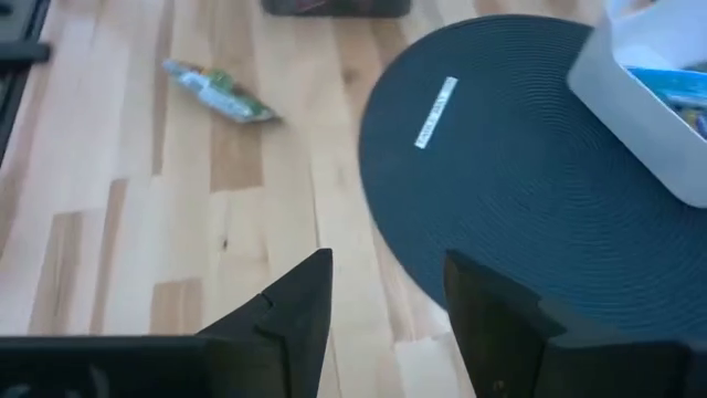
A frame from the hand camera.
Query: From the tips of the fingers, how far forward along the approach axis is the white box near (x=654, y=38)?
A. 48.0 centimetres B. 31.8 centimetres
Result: B
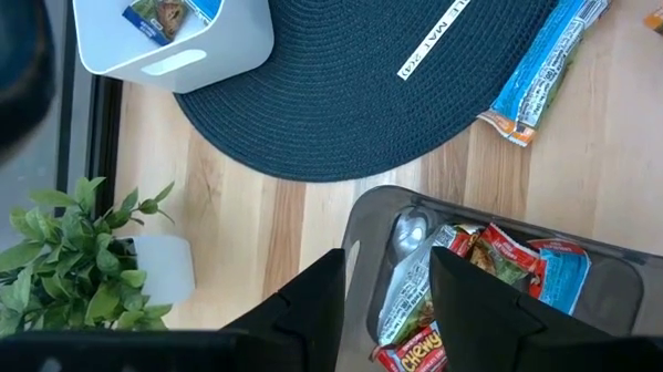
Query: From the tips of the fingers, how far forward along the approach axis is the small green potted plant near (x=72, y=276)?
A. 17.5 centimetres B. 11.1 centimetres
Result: B
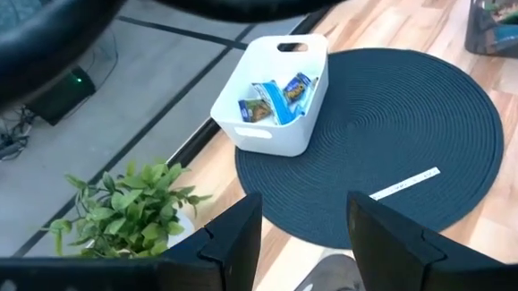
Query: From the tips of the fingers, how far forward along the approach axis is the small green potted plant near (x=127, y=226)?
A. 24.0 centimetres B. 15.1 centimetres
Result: B
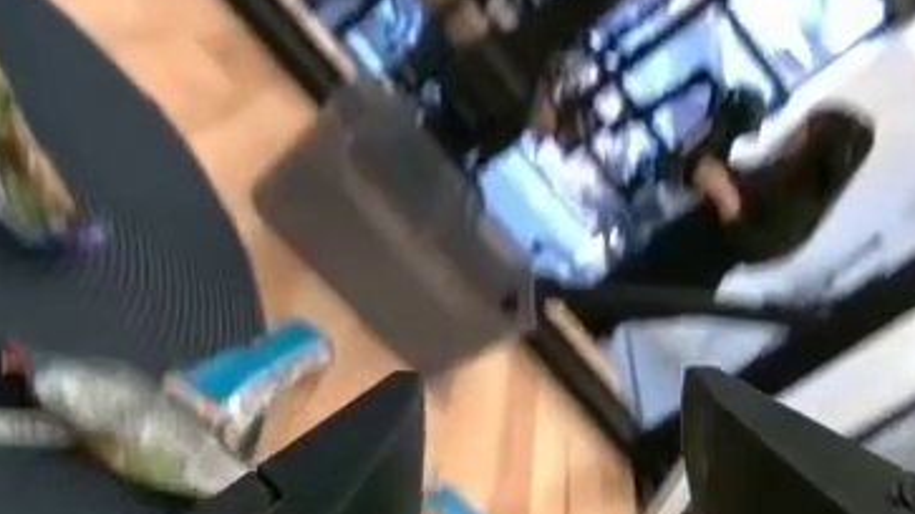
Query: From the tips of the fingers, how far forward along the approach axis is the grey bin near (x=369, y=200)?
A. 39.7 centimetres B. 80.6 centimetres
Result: A
